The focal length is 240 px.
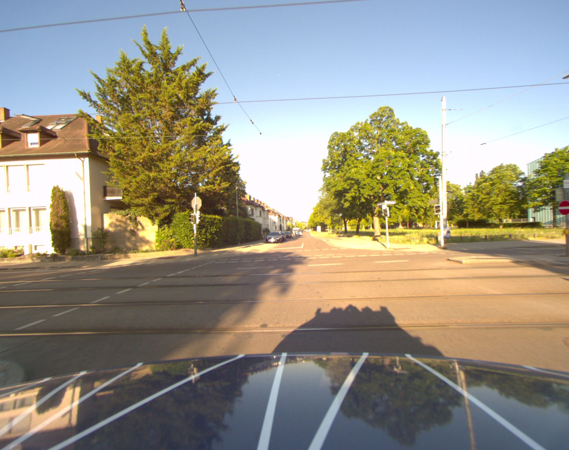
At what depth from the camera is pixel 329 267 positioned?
1020cm

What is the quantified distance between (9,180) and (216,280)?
69.6ft

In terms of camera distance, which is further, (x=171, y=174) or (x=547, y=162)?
(x=547, y=162)

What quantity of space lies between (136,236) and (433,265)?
19.3 metres

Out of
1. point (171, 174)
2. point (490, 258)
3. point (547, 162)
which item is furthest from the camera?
point (547, 162)

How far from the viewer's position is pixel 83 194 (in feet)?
57.3

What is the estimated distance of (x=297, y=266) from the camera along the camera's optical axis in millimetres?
10933

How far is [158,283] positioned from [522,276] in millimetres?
11358

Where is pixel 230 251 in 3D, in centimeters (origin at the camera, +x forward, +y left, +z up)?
(2029, 458, -224)

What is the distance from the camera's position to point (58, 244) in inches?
652

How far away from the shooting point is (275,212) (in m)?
79.8

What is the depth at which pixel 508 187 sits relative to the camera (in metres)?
37.3

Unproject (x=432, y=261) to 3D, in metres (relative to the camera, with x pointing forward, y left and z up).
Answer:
(10.98, -6.79, -1.69)

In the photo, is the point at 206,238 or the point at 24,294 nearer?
the point at 24,294

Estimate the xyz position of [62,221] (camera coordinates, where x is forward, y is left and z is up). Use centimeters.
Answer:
(1675, 1539, 24)

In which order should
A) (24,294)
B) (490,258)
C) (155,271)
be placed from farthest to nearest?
1. (490,258)
2. (155,271)
3. (24,294)

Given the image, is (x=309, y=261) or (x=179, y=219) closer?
(x=309, y=261)

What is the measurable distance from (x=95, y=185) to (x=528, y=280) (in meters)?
24.4

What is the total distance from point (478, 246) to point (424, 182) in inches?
346

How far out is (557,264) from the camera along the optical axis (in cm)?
868

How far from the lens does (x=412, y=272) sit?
841cm

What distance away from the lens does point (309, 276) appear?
27.5ft

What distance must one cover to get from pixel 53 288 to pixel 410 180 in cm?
2143
